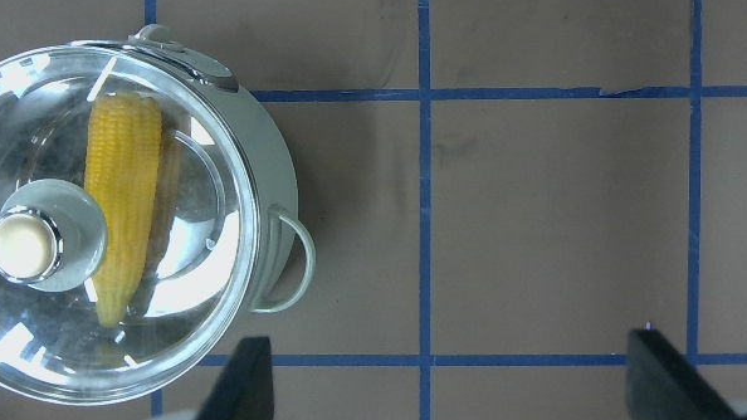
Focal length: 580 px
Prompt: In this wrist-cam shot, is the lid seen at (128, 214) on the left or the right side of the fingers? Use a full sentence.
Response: To line up with the lid seen at (128, 214), the gripper must shift left.

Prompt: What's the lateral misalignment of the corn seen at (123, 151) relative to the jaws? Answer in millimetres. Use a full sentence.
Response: The left/right gap between the gripper fingers and the corn seen at (123, 151) measures 211 millimetres left.

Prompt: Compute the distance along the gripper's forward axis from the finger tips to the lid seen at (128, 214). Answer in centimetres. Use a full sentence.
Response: Looking down the gripper's axis, the fingertips are behind the lid seen at (128, 214) by 24.9 centimetres.

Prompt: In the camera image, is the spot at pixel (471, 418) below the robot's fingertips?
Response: Yes.

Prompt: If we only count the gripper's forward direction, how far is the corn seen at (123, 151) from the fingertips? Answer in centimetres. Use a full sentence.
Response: Looking down the gripper's axis, the fingertips are behind the corn seen at (123, 151) by 25.8 centimetres.

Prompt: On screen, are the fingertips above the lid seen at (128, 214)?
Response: No.

